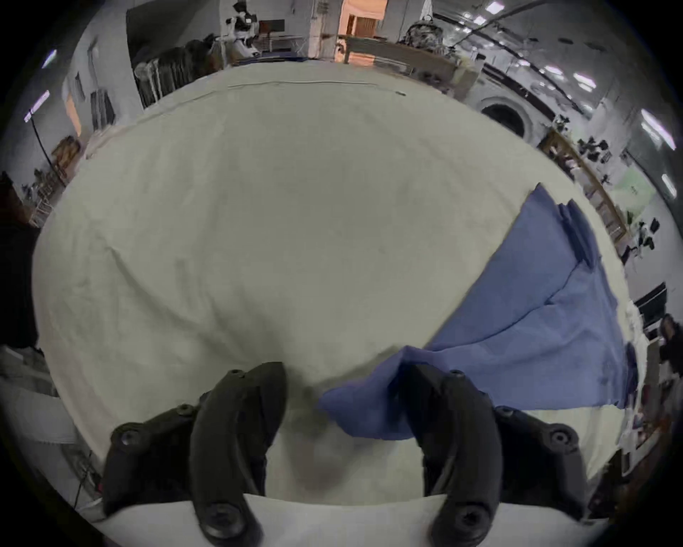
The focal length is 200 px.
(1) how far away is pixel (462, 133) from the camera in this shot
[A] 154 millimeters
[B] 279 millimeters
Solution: B
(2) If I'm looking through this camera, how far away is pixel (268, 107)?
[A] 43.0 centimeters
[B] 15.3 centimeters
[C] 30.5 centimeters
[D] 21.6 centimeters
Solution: D
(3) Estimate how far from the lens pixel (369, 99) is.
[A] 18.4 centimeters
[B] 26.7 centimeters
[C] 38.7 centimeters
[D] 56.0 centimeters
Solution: B
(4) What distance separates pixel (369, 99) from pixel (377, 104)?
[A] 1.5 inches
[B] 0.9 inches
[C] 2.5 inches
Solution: B
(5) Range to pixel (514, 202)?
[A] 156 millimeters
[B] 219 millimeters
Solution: B
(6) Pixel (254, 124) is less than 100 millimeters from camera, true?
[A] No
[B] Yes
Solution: A
